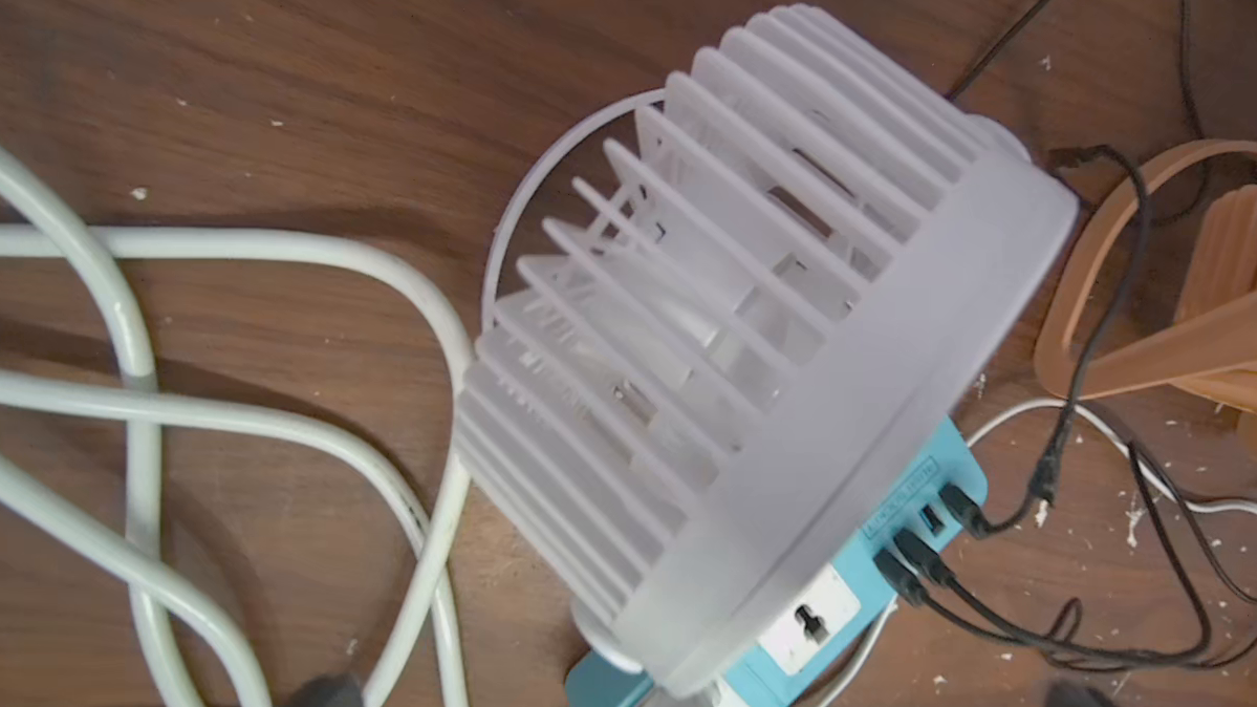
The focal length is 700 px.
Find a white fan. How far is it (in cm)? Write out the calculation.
Location: (719, 371)
Endpoints: (561, 575), (917, 81)
Span in the image = sqrt((917 - 561)^2 + (575 - 81)^2) = 609 px
Real span ≈ 11.1 cm
Depth = focal length * real span / span in the image = 700 * 11.1 / 609 = 12.8 cm
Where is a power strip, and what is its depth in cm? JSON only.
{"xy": [845, 599], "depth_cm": 24.2}
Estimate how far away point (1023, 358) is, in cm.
29.8
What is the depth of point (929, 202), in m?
0.125
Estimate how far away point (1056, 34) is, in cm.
26.6
